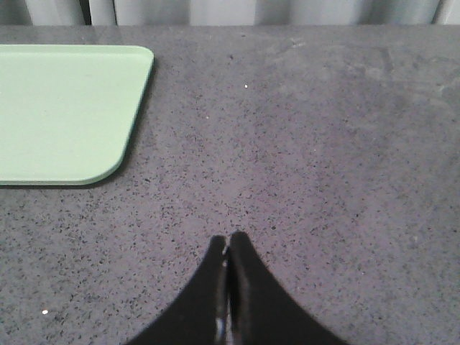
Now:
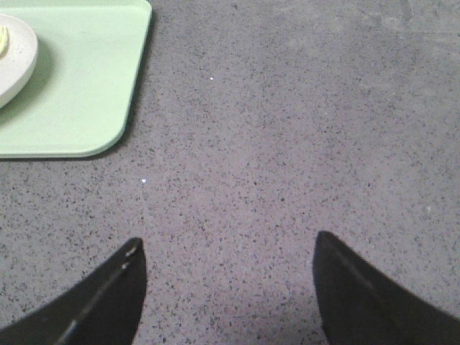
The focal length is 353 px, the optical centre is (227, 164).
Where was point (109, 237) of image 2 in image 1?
[100, 261]
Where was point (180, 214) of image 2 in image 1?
[172, 240]
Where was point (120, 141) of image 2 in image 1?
[117, 171]
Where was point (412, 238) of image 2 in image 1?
[400, 266]
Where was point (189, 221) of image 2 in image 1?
[181, 247]
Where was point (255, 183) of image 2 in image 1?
[247, 212]
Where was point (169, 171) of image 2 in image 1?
[164, 200]
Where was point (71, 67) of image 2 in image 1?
[75, 105]
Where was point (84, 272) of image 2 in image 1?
[73, 296]
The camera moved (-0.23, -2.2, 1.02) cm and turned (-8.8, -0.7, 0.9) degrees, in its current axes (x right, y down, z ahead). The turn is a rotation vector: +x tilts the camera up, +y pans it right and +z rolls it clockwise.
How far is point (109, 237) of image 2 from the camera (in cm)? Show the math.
Match in image 1: (100, 261)
Lens distortion: small
Without the rotation = (100, 261) rotated by (8.8, 0.7, -0.9) degrees = (110, 206)
Shift in y = 206 - 237 = -31 px
Pixels from centre = 206 - 164 = 42 px
Depth = (focal length * move down - pixels from centre * move ahead) / shift = (353 * (-2.2) - 42 * 1.02) / (-31) = (-776.6 - 42.84) / (-31) = -819.44 / (-31) = 26.4 cm
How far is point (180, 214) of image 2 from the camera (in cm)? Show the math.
Match in image 1: (172, 240)
Lens distortion: small
Without the rotation = (172, 240) rotated by (8.8, 0.7, -0.9) degrees = (178, 185)
Shift in y = 185 - 214 = -29 px
Pixels from centre = 185 - 164 = 21 px
Depth = (focal length * move down - pixels from centre * move ahead) / shift = (353 * (-2.2) - 21 * 1.02) / (-29) = (-776.6 - 21.42) / (-29) = -798.02 / (-29) = 27.5 cm
